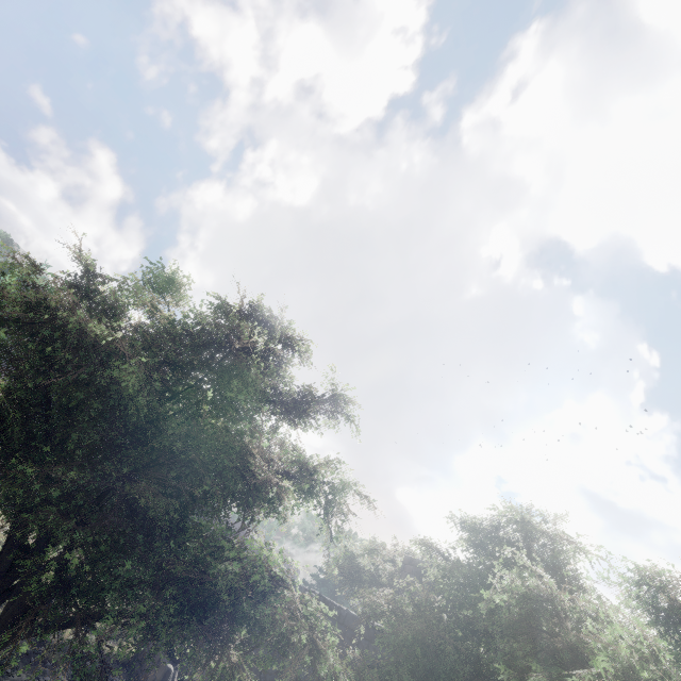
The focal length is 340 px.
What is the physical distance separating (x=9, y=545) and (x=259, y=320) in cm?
556

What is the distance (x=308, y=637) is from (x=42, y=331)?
471 centimetres

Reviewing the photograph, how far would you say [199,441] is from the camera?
455 centimetres

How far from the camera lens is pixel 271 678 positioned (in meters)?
8.98

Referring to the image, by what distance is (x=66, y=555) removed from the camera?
3.51 metres

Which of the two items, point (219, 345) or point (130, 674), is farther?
point (130, 674)

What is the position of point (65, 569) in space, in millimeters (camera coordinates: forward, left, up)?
(3959, 3198, -2666)

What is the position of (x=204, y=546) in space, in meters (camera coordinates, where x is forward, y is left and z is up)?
(4.42, 1.76, -2.67)

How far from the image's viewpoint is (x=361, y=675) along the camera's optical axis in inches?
216

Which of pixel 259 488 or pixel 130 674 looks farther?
pixel 130 674

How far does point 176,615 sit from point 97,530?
2.04 metres

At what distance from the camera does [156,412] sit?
5441 mm

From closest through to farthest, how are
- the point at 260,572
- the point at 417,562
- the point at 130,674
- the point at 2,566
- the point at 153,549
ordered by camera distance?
the point at 260,572
the point at 153,549
the point at 2,566
the point at 130,674
the point at 417,562

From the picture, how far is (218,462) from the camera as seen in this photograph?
4.70 metres

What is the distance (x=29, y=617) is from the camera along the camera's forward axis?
3551mm

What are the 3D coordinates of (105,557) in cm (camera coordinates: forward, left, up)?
(410, 283, -261)

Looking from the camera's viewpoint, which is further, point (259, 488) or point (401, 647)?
point (401, 647)

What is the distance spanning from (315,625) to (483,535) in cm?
540

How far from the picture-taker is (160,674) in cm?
975

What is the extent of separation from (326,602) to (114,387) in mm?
9720

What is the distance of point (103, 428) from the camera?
4.68m

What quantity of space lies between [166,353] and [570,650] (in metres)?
7.64

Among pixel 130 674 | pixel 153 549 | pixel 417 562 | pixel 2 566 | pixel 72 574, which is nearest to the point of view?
pixel 72 574
